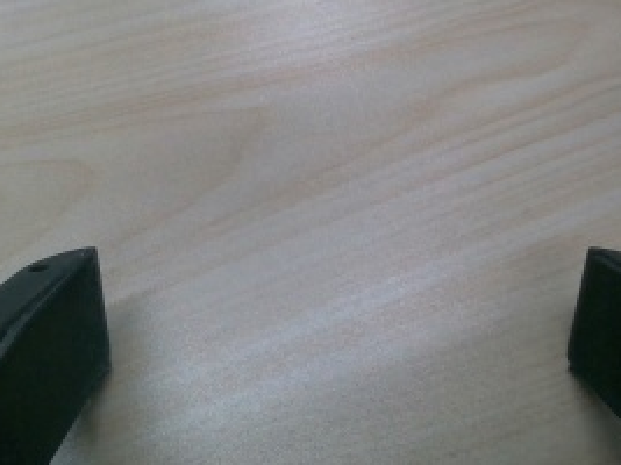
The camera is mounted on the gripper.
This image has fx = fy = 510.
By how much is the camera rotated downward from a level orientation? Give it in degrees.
63°
